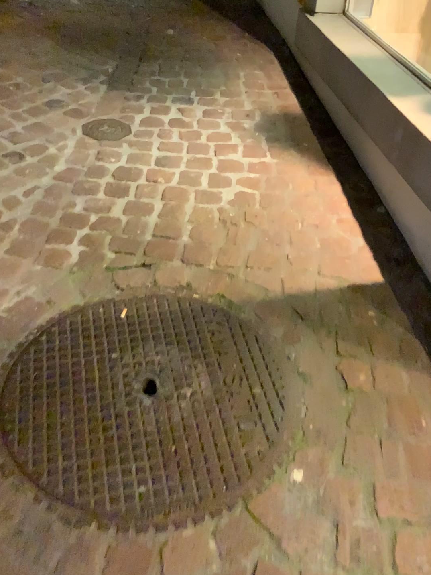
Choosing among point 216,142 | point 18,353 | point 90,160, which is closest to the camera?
point 18,353

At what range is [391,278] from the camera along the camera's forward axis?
6.37ft

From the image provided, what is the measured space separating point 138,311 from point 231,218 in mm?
537

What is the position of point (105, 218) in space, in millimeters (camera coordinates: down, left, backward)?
(-230, 363, -2104)

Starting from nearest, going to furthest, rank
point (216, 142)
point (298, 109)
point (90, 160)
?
point (90, 160)
point (216, 142)
point (298, 109)

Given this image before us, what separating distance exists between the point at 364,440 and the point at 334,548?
0.91 feet

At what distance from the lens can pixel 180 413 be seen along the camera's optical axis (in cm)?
152

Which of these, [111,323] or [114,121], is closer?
[111,323]

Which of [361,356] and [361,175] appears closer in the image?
[361,356]

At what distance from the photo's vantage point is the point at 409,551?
50.4 inches

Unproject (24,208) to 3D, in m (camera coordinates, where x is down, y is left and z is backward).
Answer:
(-0.26, 0.63, -2.09)

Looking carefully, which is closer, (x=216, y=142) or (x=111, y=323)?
(x=111, y=323)

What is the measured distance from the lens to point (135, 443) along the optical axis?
4.74 ft

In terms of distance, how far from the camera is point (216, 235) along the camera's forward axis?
206cm

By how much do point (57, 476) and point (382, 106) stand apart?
156 cm

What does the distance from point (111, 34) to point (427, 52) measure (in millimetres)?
1694

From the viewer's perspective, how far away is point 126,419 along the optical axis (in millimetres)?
1497

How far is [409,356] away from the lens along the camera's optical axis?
1.69m

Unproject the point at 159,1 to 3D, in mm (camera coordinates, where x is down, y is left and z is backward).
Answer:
(-1830, 358, -3979)

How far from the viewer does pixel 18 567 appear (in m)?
1.22

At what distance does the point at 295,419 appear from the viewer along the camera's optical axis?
1.52m

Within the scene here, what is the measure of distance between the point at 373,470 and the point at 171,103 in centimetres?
191

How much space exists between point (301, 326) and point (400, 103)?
0.84 m
